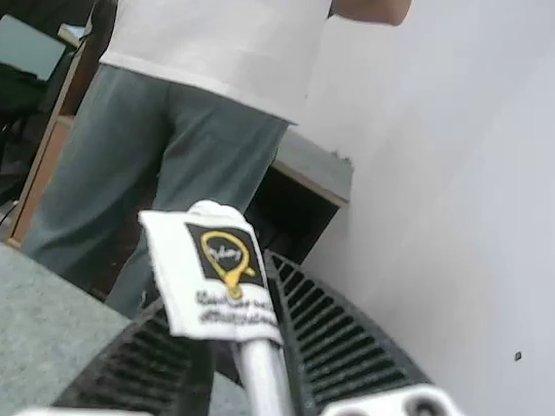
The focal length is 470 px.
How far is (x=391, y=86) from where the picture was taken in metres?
2.090

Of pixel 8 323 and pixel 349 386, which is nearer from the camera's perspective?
pixel 349 386

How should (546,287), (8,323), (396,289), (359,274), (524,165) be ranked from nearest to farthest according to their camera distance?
(8,323), (546,287), (524,165), (396,289), (359,274)

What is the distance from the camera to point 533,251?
101.2cm

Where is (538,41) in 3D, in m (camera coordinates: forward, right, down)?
(1.478, 0.833, -0.533)

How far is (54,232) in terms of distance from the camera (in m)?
0.962

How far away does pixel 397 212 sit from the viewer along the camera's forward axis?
1.646 m

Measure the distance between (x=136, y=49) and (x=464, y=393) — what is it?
2.965 ft

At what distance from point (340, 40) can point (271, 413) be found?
7.892ft

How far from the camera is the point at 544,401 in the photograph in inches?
30.38

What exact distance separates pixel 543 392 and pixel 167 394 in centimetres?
88.0

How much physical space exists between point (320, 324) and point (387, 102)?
2.097 meters

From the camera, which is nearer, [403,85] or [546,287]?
[546,287]

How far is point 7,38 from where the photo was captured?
65.26 inches

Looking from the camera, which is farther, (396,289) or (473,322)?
(396,289)

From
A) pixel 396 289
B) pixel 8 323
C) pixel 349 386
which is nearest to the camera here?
pixel 349 386

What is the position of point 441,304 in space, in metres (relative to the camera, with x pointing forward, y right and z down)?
(1.188, 0.417, 0.245)

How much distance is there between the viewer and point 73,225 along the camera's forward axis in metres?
0.959

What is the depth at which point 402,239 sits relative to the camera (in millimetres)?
1532

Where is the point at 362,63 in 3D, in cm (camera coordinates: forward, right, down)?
(222.3, 40.7, -69.6)

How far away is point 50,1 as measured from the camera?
1754 mm

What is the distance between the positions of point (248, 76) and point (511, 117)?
960 millimetres

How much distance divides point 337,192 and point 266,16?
0.889 meters
